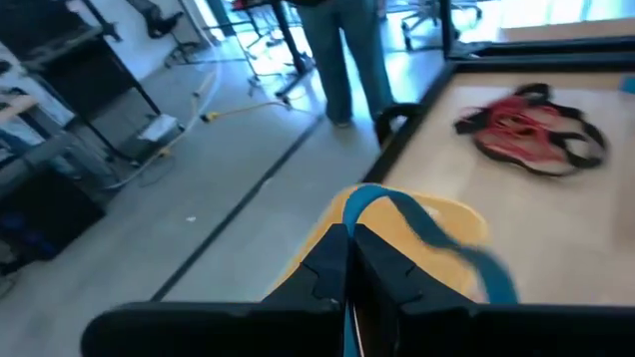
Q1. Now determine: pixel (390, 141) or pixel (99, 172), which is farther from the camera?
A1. pixel (99, 172)

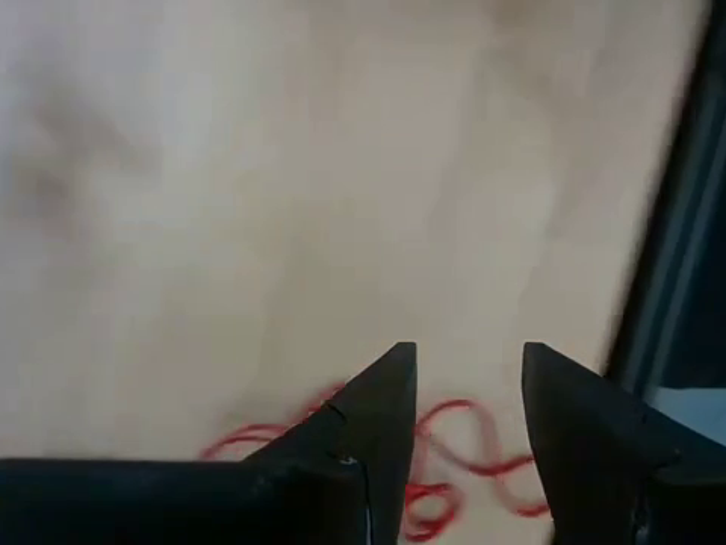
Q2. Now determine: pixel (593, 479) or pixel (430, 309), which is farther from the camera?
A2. pixel (430, 309)

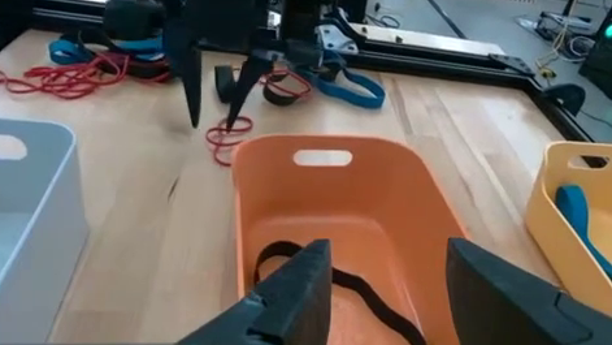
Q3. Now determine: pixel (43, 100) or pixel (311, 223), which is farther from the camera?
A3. pixel (43, 100)

